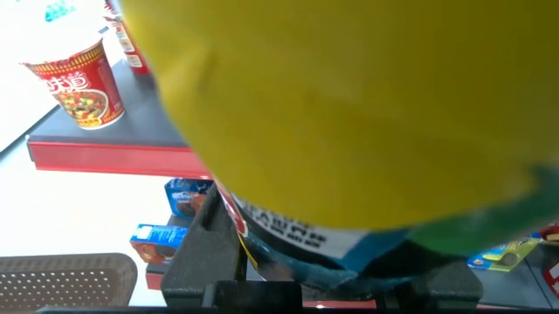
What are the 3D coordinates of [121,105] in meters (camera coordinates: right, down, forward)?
(-0.220, -0.075, 0.398)

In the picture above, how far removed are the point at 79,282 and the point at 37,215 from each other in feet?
4.675

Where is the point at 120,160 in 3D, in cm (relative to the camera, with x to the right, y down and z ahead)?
(-20.3, 0.1, 36.5)

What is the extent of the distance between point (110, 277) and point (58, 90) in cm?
22.4

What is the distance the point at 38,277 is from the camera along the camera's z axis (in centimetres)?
29.8

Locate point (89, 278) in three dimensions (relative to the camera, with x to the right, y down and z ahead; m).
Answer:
(-0.200, 0.125, 0.298)

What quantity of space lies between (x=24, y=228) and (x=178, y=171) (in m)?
1.446

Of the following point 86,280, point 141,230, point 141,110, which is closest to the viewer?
point 86,280

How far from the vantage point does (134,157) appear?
0.361m

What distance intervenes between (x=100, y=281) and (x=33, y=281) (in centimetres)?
7.1

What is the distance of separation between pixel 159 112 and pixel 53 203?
140.3 cm

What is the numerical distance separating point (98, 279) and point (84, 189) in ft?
4.662

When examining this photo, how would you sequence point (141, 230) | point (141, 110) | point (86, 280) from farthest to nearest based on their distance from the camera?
point (141, 230)
point (141, 110)
point (86, 280)

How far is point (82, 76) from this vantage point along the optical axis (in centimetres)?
33.4

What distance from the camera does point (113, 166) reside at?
37.1cm

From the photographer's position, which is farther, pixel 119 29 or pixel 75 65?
pixel 119 29

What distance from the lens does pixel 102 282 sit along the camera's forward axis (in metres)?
0.300

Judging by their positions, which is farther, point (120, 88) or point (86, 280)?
point (120, 88)

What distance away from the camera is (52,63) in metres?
0.309

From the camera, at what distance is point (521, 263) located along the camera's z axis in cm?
63.8

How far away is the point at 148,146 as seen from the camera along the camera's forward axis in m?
0.354

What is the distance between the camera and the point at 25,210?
54.28 inches

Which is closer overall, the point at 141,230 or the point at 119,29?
the point at 119,29
